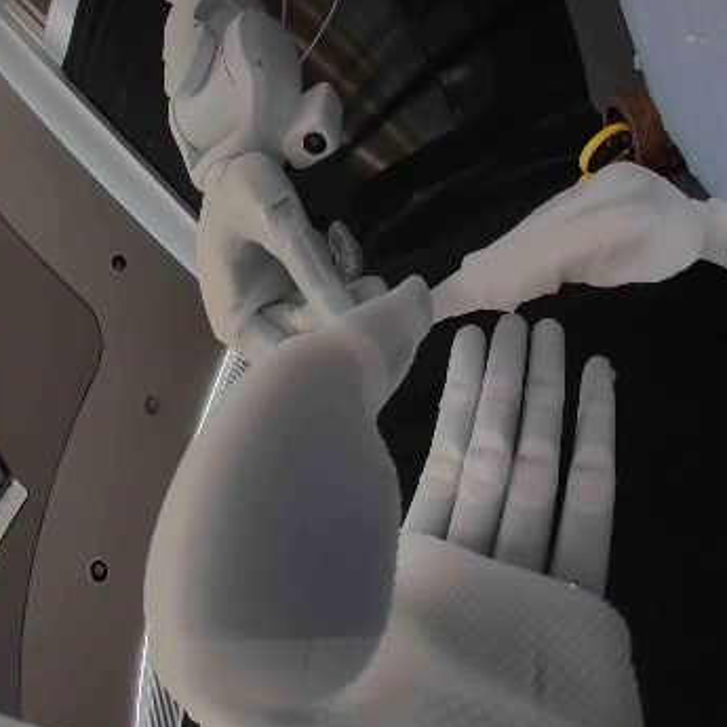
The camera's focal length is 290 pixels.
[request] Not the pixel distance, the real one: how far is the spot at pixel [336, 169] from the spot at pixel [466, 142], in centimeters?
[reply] 57.6
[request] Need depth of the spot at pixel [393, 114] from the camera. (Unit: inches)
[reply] 40.4
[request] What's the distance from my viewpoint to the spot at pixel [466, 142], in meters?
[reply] 0.982
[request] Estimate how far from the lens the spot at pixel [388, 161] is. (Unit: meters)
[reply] 1.153
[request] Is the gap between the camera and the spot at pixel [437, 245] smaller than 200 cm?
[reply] Yes
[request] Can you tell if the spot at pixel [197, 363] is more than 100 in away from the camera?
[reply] No
